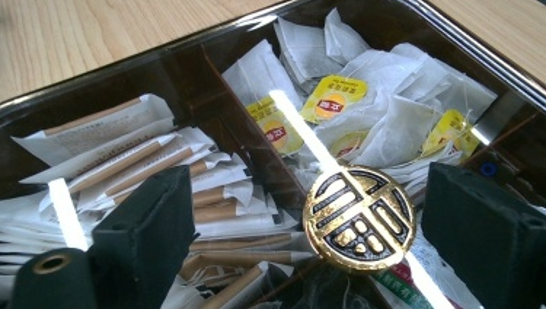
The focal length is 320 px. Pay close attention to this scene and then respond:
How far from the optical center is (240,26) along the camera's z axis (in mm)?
176

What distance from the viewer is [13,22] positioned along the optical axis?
0.874ft

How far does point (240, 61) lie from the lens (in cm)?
18.2

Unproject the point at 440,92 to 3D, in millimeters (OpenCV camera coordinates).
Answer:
(90, -33, 168)

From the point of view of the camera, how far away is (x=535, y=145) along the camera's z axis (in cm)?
15.8

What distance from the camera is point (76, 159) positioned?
146mm

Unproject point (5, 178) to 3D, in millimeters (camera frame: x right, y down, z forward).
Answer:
(-121, 11, 145)

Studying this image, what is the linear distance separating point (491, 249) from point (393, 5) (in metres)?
0.171

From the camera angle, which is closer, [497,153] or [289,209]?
[289,209]

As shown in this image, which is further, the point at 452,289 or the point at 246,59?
the point at 246,59

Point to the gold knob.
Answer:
(360, 219)

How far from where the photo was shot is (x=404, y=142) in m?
0.156

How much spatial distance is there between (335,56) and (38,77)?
0.697 ft

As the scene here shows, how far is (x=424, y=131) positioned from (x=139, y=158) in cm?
14.2

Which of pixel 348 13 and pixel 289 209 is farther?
pixel 348 13

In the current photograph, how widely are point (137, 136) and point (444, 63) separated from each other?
0.564 feet

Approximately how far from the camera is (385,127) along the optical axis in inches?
5.94

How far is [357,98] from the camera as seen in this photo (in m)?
0.158
